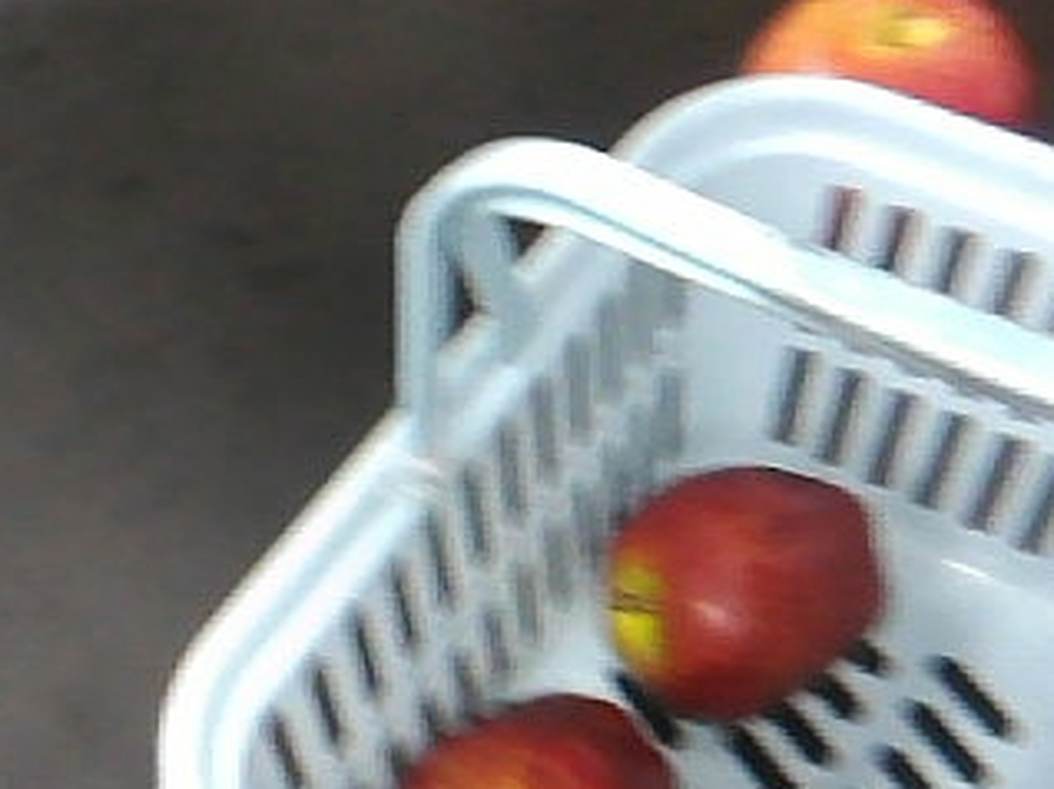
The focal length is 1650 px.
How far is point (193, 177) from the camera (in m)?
0.659
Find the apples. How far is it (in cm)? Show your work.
Location: (740, 585)
Opposite edges: (608, 595), (883, 595)
Apparent span = 883 - 608 = 275 px
True span ≈ 7.7 cm
Distance = focal length * true span / apparent span = 1650 * 7.7 / 275 = 46.2 cm
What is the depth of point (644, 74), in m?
0.678
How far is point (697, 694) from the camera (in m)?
0.458
